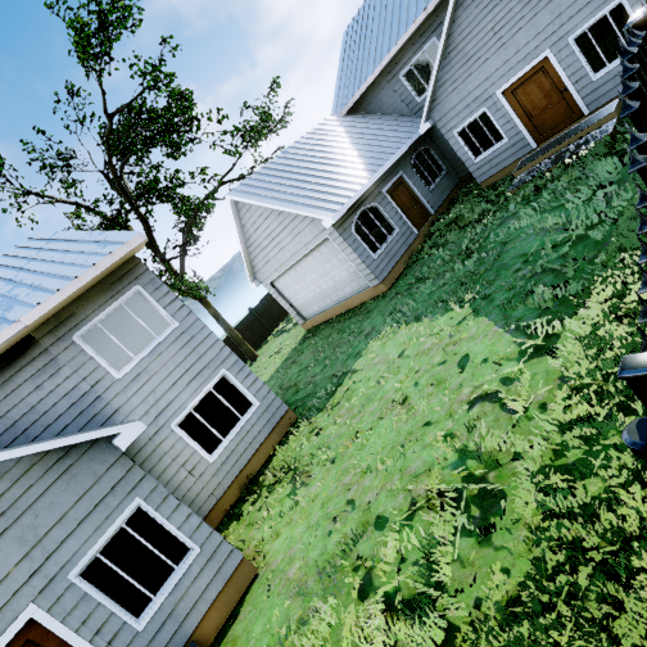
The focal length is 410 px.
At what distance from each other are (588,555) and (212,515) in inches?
320

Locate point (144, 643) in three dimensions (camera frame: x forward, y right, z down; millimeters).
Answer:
(5835, -2698, 4814)

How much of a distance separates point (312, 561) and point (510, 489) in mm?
3214

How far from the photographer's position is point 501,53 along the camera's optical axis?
13.1 metres

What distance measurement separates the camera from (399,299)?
13464mm

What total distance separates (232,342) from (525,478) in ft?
73.2

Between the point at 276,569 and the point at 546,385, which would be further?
the point at 276,569

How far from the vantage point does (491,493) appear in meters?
5.31

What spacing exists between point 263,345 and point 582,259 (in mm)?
19840

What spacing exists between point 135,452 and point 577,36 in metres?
15.9

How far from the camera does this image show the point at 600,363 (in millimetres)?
5590

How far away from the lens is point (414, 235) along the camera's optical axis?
16.7 meters

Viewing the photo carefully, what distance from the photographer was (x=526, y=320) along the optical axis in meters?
7.57

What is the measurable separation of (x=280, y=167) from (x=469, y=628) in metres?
16.3

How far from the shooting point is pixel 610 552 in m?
3.93

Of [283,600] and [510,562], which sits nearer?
[510,562]

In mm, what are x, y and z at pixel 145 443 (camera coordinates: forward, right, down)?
(9253, -4155, 2804)

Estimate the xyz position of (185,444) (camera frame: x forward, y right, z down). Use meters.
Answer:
(9.71, -3.37, 2.96)

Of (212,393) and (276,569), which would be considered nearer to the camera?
(276,569)

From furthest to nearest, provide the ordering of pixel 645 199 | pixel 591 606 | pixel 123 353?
1. pixel 123 353
2. pixel 591 606
3. pixel 645 199

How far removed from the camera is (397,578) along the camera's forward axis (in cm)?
508

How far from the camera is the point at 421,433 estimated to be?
6.97 metres

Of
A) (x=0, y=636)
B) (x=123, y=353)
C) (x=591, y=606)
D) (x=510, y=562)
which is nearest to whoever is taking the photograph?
(x=591, y=606)
